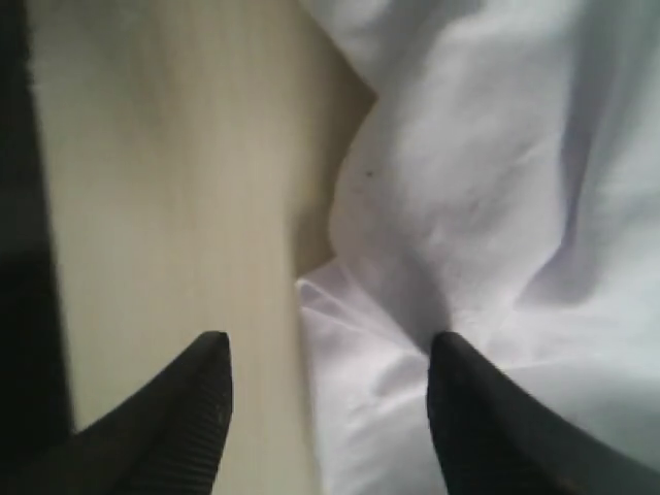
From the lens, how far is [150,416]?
7.9 centimetres

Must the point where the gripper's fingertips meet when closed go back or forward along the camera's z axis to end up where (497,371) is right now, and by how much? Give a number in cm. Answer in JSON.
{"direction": "back", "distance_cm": 2.4}

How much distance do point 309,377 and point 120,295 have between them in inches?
2.42

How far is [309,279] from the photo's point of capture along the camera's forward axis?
0.155m

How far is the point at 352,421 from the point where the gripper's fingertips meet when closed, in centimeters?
4.8

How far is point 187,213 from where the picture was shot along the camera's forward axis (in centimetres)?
15.2

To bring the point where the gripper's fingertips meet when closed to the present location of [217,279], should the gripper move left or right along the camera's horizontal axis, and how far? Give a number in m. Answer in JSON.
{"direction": "left", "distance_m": 0.035}

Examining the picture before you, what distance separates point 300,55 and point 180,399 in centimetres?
10.8

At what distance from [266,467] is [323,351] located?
0.038 meters

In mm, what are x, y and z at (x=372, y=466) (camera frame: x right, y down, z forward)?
(14, 75, 160)

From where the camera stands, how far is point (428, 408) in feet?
0.392

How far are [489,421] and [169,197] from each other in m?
0.108

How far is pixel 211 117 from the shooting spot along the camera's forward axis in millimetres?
152

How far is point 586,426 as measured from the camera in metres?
0.161

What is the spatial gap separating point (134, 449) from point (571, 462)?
5.9 cm

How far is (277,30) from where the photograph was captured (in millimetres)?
154

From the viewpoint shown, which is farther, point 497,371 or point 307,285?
point 307,285

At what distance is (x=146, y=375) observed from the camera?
150 mm

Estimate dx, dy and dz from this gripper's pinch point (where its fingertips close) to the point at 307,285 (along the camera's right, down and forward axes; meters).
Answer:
(-0.008, -0.016, 0.035)

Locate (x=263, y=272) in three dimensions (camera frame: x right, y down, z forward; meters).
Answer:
(-0.020, 0.014, 0.154)

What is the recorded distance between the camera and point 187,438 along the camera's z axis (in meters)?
0.086

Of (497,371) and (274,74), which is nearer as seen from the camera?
(497,371)

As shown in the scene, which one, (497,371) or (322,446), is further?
(322,446)

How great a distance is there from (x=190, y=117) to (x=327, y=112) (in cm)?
4.1

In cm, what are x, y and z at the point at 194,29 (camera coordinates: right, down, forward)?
(-4.0, -5.8, 15.1)
